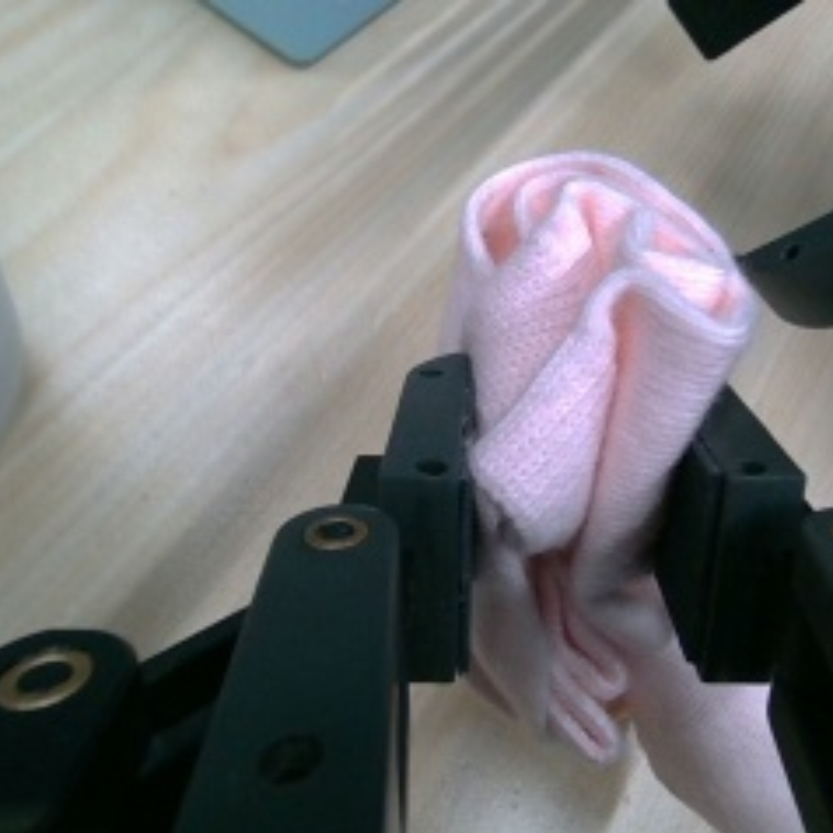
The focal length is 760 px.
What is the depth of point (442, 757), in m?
0.134
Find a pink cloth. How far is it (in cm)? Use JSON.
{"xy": [603, 302], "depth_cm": 8.7}
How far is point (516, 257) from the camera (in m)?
0.093
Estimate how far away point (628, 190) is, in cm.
9.6
